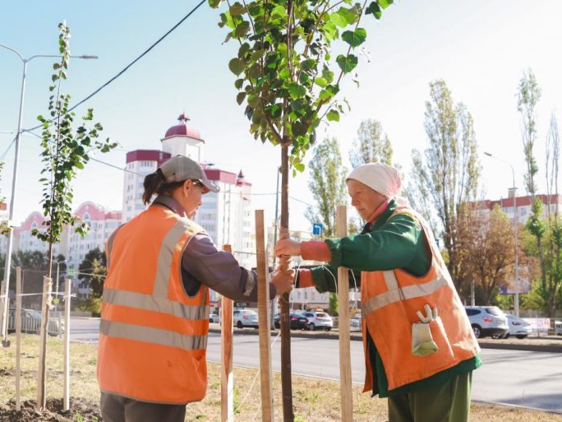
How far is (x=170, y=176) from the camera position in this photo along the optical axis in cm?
272

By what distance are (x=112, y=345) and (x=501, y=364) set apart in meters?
13.3

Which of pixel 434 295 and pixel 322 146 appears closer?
pixel 434 295

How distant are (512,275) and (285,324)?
41498mm

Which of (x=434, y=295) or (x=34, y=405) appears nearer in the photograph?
(x=434, y=295)

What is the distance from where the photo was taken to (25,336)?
22.7 metres

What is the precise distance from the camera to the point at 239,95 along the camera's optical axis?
351 centimetres

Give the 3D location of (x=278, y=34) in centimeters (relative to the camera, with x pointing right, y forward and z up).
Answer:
(-1, 336, 108)

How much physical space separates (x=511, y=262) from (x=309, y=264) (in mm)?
38835

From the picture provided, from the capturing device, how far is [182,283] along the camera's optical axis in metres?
2.44

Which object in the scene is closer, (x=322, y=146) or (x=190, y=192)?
(x=190, y=192)

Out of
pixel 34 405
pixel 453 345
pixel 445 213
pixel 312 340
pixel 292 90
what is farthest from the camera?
pixel 445 213

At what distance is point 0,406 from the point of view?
6.67m

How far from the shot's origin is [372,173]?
298 centimetres

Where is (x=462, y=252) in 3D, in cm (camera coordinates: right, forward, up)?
(1045, 3169, -237)

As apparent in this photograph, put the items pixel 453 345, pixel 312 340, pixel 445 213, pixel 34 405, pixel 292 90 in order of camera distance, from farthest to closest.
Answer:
pixel 445 213, pixel 312 340, pixel 34 405, pixel 292 90, pixel 453 345

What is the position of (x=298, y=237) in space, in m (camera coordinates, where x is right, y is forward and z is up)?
(0.10, 3.12, -0.15)

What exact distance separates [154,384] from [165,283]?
433 millimetres

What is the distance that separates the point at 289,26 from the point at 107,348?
215 cm

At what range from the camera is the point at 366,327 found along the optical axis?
2.94 m

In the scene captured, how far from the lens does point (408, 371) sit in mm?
2674

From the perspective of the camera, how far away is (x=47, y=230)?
7487 millimetres

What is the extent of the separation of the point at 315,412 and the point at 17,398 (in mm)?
3620
